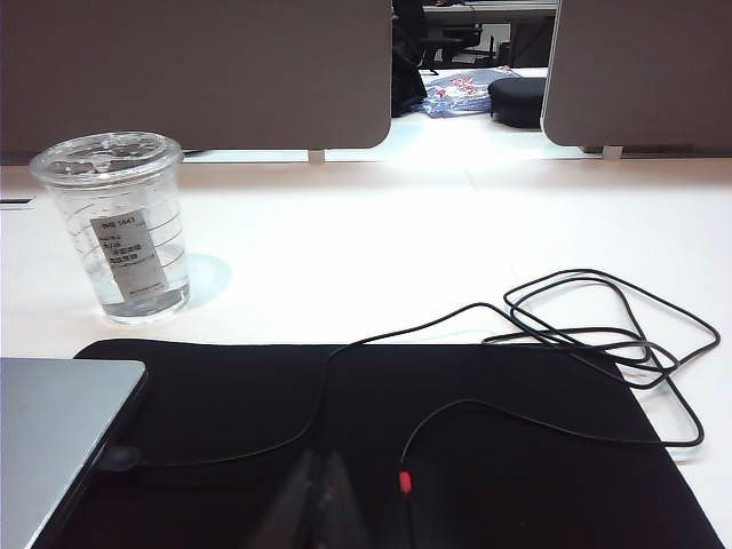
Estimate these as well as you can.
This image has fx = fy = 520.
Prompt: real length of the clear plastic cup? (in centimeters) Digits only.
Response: 13.8

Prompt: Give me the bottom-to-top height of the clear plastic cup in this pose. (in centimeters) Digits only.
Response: 12.5

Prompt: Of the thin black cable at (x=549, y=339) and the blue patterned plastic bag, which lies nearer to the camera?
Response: thin black cable

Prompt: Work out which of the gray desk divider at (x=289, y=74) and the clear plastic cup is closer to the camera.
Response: clear plastic cup

